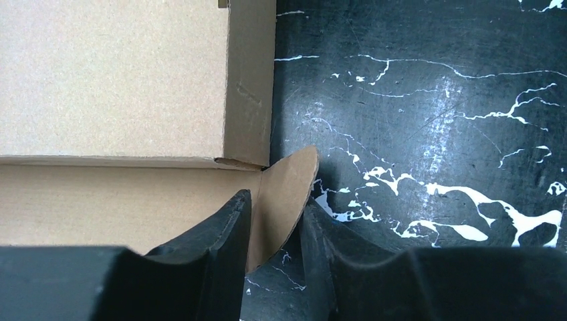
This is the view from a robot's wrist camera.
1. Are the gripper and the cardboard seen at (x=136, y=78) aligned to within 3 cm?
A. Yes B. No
B
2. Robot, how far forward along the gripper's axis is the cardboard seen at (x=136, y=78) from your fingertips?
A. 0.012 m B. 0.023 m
B
